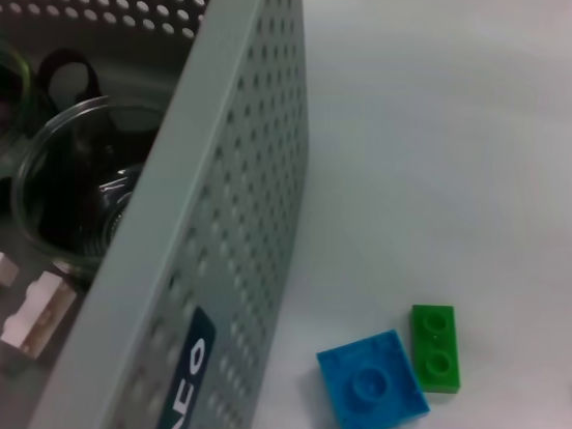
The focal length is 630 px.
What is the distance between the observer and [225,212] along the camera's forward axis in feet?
0.488

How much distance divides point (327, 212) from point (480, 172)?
0.225 ft

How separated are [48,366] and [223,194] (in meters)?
0.151

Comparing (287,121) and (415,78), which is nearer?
(287,121)

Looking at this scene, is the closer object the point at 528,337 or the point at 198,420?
the point at 198,420

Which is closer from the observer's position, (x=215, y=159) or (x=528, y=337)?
(x=215, y=159)

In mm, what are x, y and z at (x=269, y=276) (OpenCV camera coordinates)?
(-5, 21, 213)

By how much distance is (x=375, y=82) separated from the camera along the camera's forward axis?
0.307 m

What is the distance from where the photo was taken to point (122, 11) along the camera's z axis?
0.941ft

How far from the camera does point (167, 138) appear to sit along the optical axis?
0.357 feet

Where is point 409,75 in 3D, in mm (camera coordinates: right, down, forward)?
(59, -67, 307)

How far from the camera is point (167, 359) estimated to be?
0.126m

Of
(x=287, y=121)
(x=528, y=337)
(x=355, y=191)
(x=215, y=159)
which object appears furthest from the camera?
(x=355, y=191)

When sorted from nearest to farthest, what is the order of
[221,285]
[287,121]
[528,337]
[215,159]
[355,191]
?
[215,159]
[221,285]
[287,121]
[528,337]
[355,191]

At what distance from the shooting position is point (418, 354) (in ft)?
0.774

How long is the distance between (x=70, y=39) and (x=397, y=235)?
0.606 feet

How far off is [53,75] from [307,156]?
11.7 cm

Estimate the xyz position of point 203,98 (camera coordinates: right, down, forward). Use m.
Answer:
(-0.015, -0.021, 0.113)

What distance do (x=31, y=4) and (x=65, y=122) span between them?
3.32 inches

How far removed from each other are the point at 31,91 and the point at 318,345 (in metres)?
0.156

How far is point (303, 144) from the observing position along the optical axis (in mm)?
252

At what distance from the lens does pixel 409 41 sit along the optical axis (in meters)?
0.317

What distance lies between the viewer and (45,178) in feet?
0.820
